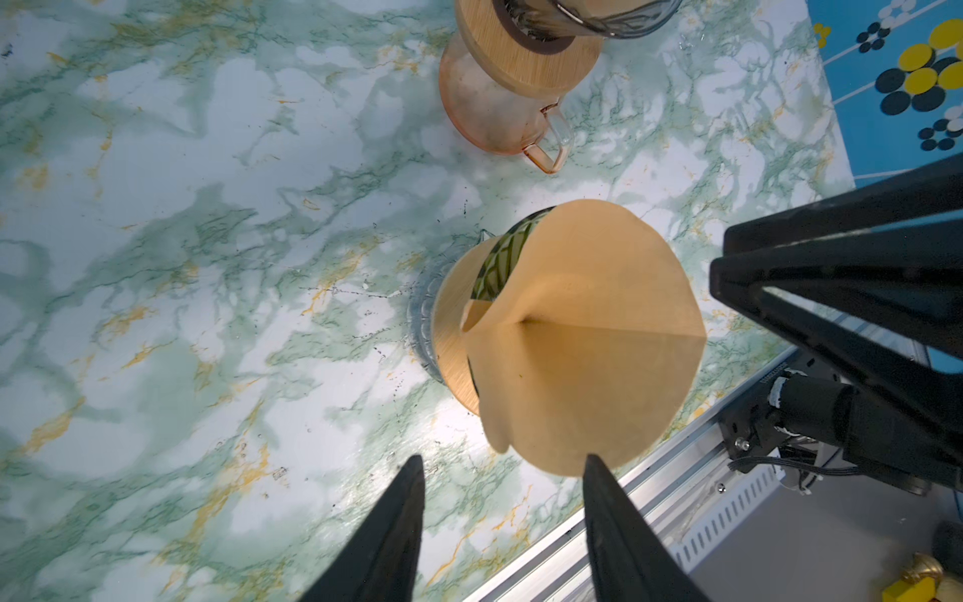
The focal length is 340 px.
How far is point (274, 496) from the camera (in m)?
0.238
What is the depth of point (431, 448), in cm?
27.4
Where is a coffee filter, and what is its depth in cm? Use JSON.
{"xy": [588, 339], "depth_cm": 17.1}
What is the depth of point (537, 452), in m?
0.123
